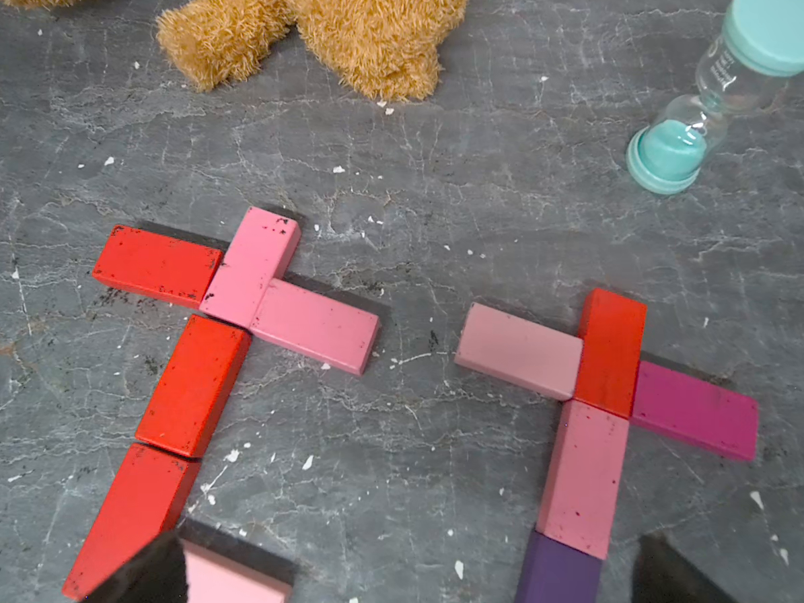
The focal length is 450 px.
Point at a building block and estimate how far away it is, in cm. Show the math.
Location: (192, 386)
Opposite edges: (163, 373), (226, 401)
Size in the image = sqrt((226 - 163)^2 + (401 - 373)^2) = 69 px
Actual size: about 3.3 cm
Depth = focal length * actual size / size in the image = 450 * 3.3 / 69 = 21.5 cm
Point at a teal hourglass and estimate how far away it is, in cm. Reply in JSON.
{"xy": [722, 90], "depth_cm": 21.7}
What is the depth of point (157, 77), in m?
0.291
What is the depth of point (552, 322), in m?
0.250
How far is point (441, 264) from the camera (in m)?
0.258
